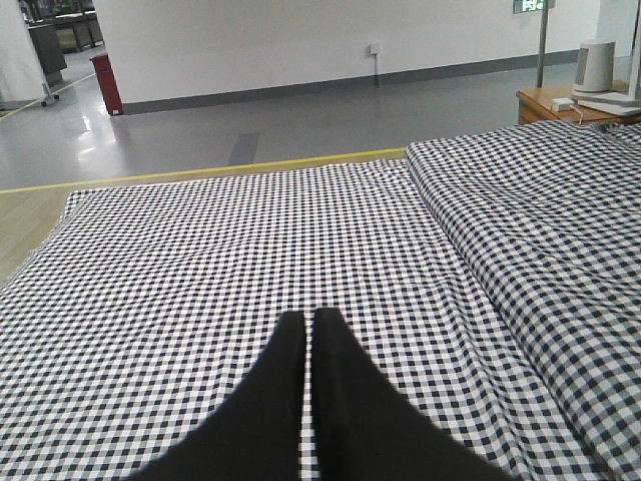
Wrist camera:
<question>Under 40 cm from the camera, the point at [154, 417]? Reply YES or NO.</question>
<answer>NO</answer>
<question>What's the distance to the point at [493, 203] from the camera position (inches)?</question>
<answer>The camera is 39.4 in from the point at [493, 203].</answer>
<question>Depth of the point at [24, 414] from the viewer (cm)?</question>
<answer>Estimated at 73.5 cm.</answer>
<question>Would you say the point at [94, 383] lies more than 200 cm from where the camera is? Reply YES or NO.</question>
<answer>NO</answer>
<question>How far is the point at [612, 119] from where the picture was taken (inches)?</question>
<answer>It's about 61.3 in away.</answer>
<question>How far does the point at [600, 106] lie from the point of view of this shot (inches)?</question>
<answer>I'd say 65.0 in.</answer>
